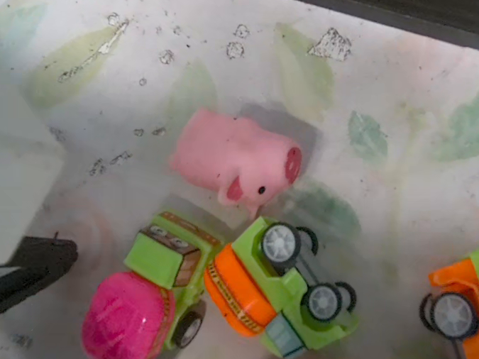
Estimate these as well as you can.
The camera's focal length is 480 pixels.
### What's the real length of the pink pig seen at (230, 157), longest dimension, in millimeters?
45mm

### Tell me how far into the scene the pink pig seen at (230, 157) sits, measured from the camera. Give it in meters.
0.177m

